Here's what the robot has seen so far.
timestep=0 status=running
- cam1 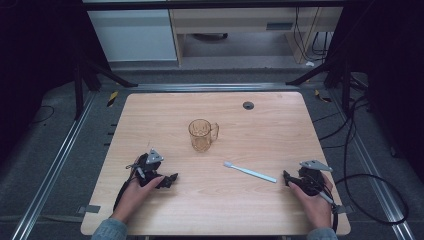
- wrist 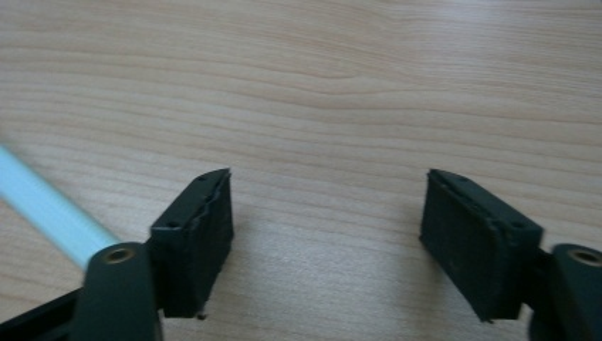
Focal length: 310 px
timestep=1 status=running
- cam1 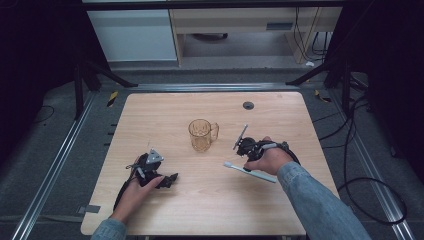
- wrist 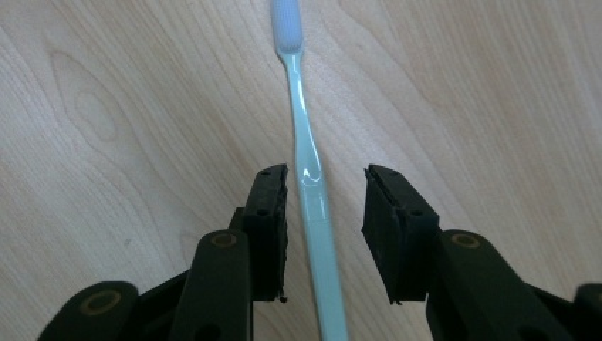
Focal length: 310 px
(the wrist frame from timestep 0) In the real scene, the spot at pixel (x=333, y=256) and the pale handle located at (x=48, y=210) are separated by 9.8 cm, point to point.
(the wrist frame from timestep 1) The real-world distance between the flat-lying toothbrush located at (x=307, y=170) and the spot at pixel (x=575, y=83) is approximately 13.5 cm.
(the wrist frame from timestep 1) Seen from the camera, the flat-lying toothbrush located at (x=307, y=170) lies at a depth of 14.4 cm.
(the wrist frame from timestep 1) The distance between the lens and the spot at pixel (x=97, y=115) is 13.7 cm.
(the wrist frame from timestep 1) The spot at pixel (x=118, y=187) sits 14.1 cm from the camera.
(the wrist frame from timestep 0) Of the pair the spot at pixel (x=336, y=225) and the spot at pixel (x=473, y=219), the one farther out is the spot at pixel (x=336, y=225).
